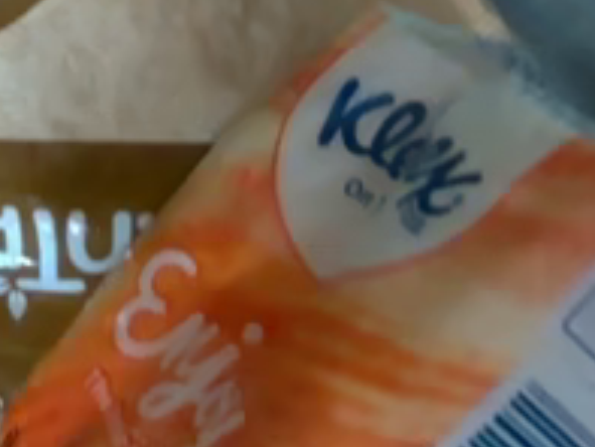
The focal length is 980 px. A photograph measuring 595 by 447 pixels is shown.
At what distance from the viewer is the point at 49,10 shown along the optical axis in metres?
0.115

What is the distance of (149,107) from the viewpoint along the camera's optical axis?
11.7 centimetres

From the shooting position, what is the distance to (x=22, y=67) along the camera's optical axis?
0.378 ft

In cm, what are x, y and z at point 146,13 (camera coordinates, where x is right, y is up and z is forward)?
(-1.8, 2.5, 11.7)

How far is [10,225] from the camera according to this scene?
117mm

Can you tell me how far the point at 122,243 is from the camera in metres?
0.117

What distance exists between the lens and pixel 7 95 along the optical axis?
0.115m

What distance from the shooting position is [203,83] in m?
0.117

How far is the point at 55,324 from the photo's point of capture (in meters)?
0.121

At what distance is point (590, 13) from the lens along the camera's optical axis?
22.4 centimetres
